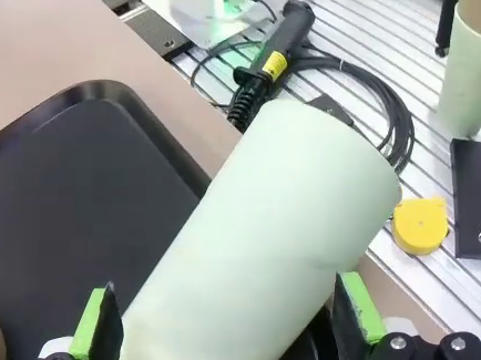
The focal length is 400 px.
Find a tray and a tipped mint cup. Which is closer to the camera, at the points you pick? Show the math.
Tray: pixel (14, 217), depth ≈ 27.9 cm
Tipped mint cup: pixel (268, 217), depth ≈ 15.5 cm
Depths: 15.5 < 27.9
Closer: tipped mint cup
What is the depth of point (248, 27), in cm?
59.6
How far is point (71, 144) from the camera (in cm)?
31.8
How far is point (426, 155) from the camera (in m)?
0.443
